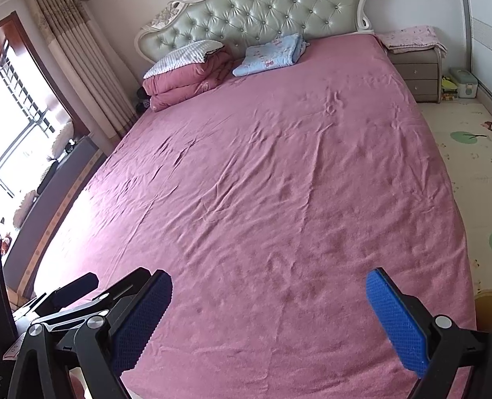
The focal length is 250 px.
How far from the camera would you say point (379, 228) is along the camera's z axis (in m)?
0.47

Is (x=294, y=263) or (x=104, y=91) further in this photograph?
(x=104, y=91)

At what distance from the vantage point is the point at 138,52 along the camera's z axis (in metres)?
1.96

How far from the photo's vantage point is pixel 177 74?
1.53 metres

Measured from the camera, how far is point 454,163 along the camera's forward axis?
0.98 metres

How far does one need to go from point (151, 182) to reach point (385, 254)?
3.104ft

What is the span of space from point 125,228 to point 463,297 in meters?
1.06

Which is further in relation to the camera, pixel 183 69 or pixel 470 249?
pixel 183 69

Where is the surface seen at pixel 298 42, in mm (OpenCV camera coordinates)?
(341, -1102, 1429)

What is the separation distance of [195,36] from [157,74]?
0.52m

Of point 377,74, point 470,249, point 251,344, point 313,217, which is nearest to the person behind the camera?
point 251,344

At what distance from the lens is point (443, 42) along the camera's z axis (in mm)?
1166

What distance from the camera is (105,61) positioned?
6.111ft

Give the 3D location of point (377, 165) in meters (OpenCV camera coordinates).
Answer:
(0.345, -0.092, 0.575)

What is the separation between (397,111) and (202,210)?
0.73 meters

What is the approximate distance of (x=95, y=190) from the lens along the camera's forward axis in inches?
52.46

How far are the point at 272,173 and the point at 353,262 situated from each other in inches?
14.67

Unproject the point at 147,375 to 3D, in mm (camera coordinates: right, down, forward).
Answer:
(-251, 421, 444)

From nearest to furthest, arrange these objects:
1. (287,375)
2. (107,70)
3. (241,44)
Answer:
(287,375), (241,44), (107,70)

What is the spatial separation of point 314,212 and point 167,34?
7.004ft

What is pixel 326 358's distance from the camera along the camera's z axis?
1.129 feet

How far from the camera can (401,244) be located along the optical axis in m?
0.42

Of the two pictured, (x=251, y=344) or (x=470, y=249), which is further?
(x=470, y=249)
